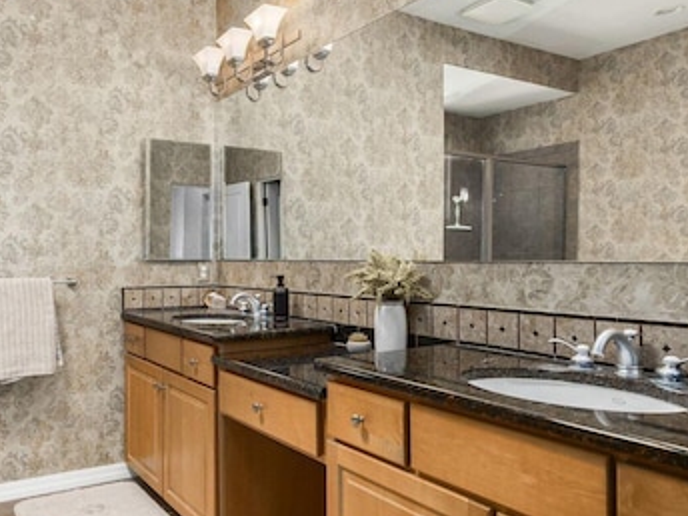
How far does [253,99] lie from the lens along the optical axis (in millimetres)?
3121

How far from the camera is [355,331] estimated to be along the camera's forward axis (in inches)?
98.7

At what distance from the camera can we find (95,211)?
3.01 meters

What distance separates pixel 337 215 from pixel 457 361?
1087mm

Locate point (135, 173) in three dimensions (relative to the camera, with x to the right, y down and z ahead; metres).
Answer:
(-1.16, -0.47, 3.14)

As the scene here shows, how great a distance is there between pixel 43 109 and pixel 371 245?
5.96 feet

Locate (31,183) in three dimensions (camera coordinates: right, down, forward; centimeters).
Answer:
(-158, -38, 279)

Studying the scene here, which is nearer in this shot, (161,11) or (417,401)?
(417,401)

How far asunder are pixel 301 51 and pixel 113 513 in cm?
233

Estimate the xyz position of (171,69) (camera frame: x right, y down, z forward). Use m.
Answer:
(-1.00, -1.09, 3.28)

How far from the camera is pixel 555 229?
72.3 inches

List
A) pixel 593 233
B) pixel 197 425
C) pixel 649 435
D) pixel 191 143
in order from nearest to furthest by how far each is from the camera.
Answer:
pixel 649 435
pixel 593 233
pixel 197 425
pixel 191 143

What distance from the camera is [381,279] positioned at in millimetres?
2094

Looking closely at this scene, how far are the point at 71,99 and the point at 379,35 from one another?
1.64 meters

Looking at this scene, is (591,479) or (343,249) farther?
(343,249)

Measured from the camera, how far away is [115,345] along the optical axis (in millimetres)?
3090

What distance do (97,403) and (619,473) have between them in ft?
8.74

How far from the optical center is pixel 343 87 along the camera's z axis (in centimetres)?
262

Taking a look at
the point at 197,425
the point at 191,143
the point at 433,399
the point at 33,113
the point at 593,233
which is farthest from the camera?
the point at 191,143

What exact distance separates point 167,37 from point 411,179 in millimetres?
1869

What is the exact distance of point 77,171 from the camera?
2.94m

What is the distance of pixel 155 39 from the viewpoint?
3.22 m

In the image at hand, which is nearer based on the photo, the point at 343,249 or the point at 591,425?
the point at 591,425
